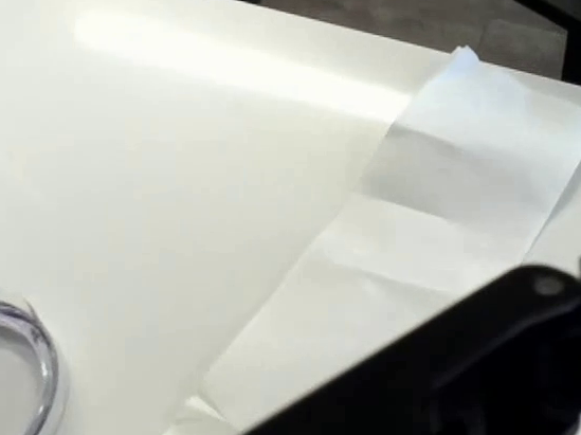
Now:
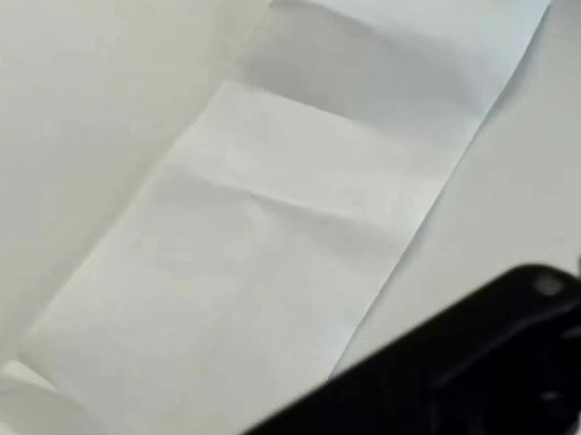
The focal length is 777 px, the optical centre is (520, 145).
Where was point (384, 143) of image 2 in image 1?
[470, 235]
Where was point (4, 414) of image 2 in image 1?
out of view
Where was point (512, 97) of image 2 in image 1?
[573, 197]
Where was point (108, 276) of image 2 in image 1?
[263, 336]
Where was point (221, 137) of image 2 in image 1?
[348, 233]
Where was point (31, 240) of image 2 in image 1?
[213, 310]
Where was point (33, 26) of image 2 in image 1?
[225, 162]
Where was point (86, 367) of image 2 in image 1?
[244, 403]
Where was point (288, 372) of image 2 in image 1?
hidden
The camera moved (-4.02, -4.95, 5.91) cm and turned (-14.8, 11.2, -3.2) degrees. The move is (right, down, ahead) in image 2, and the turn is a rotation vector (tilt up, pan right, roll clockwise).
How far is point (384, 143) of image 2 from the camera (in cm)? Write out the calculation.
In image 1: (470, 235)
Lens distortion: small
Without the rotation = (470, 235) rotated by (14.8, -11.2, 3.2) degrees = (313, 25)
Disparity in y = 25 - 143 = -118 px
Pixels from centre = 25 - 145 = -120 px
Depth = (focal length × move down - pixels from centre × move ahead) / disparity = (777 × (-4.95) - (-120) × 5.91) / (-118) = (-3846.15 - (-709.2)) / (-118) = -3136.95 / (-118) = 26.6 cm
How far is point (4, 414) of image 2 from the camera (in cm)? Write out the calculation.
In image 1: out of view, so can't triangulate
Depth by eye ≈ 21.9 cm
